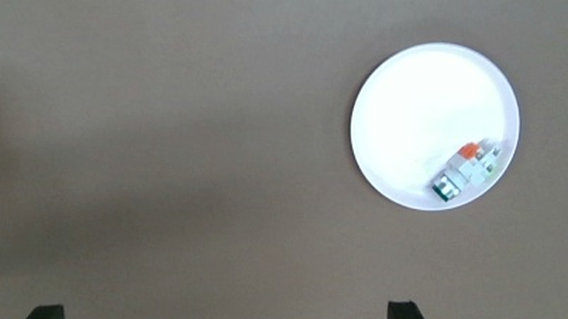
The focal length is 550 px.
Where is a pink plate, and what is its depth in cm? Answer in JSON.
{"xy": [413, 113], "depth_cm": 60.8}
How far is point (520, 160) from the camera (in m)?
0.618
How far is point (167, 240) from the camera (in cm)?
64.0
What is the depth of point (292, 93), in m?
0.614
